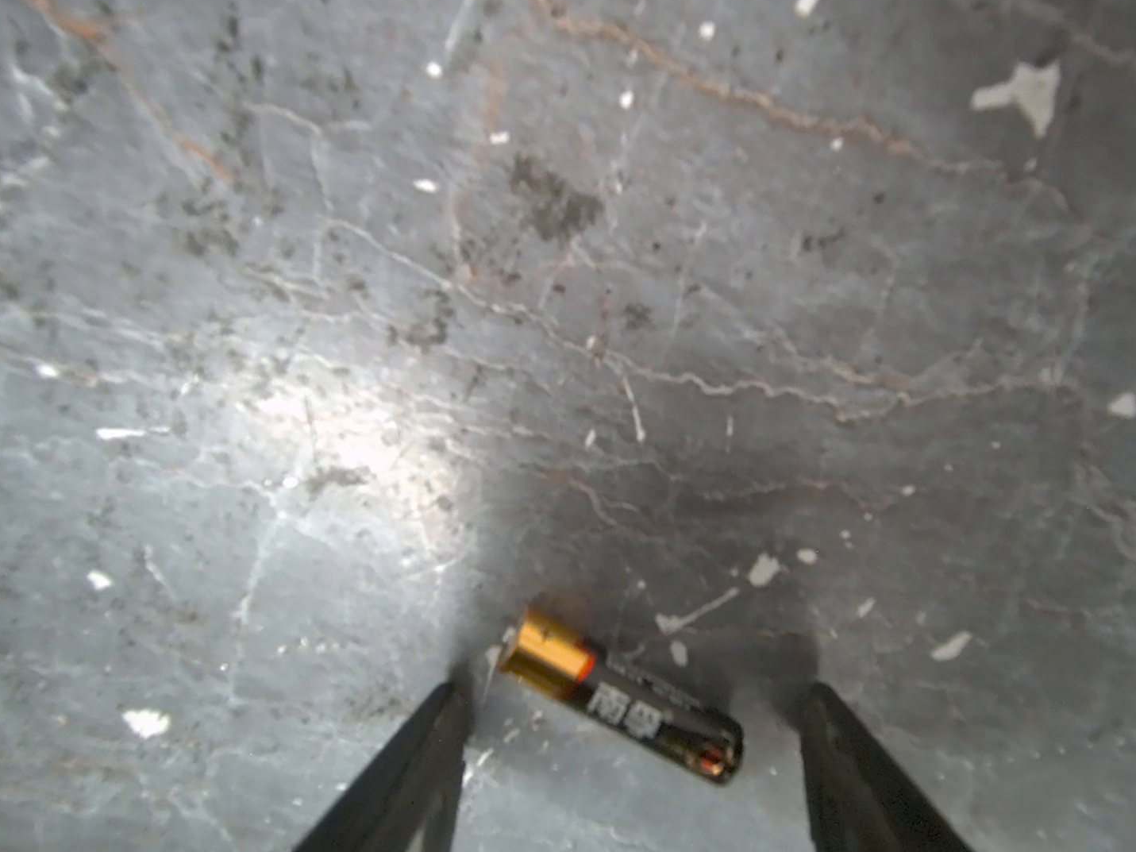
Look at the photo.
Estimate the physical length of the battery from the picture. In inches, please.
Answer: 1.8 inches.
Tell me the distance from the viewpoint to the battery. In inches, please.
Answer: 3.4 inches.
